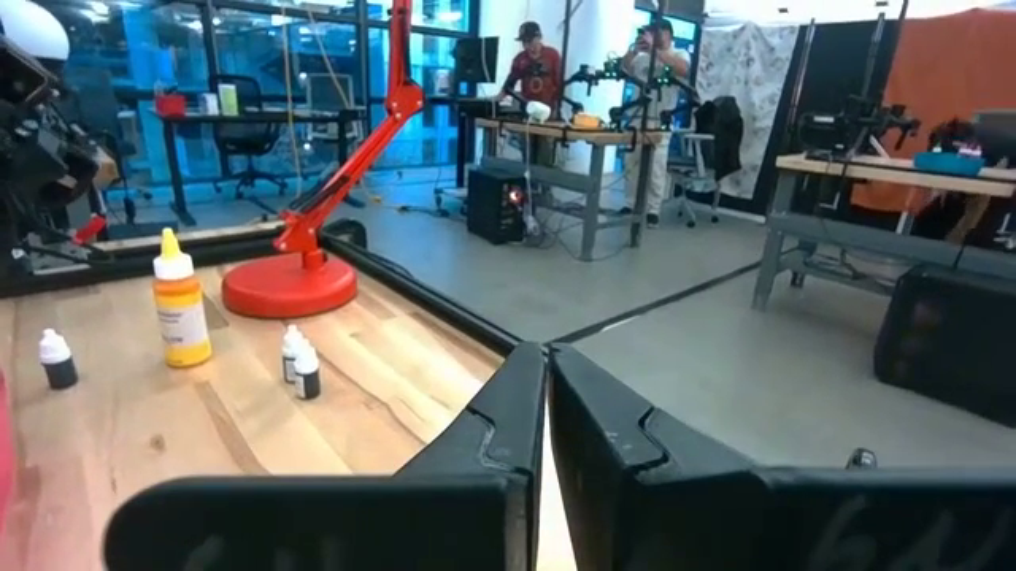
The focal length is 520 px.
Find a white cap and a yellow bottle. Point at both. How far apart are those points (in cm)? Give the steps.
White cap: pixel (54, 351), depth ≈ 40.0 cm
Yellow bottle: pixel (178, 286), depth ≈ 42.8 cm
Gap across the image ≈ 9.5 cm
Depth gap = 42.8 − 40.0 = 2.8 cm
Distance = √(gap across the image² + depth gap²) = √(9.5² + 2.8²) = 9.9 cm
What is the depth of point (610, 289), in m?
2.727
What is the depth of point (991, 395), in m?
1.837
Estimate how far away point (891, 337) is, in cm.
207.7
